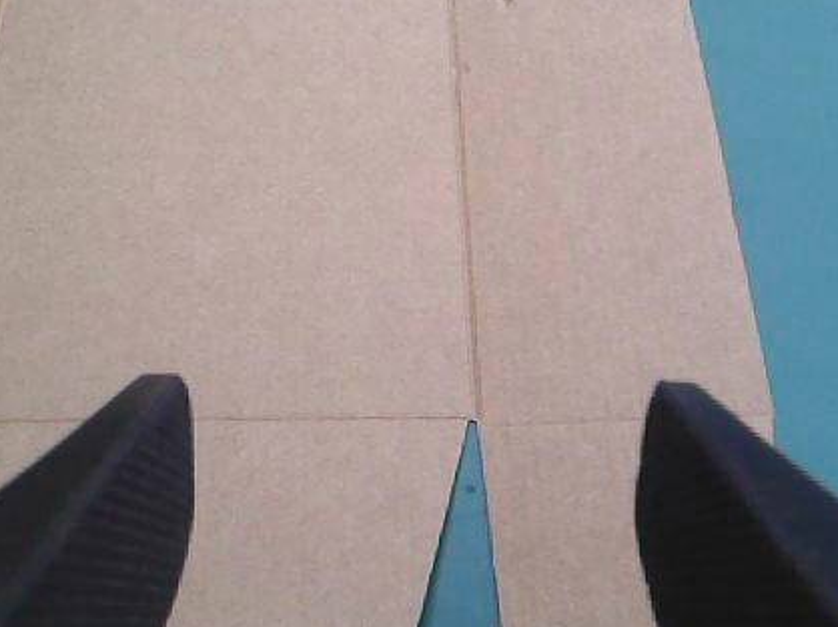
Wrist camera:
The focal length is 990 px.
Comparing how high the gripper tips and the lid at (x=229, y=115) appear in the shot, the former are lower.
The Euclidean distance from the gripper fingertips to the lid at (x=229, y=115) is 295 millimetres.
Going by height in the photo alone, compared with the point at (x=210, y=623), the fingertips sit higher.
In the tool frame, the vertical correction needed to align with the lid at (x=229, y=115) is 41 millimetres down.
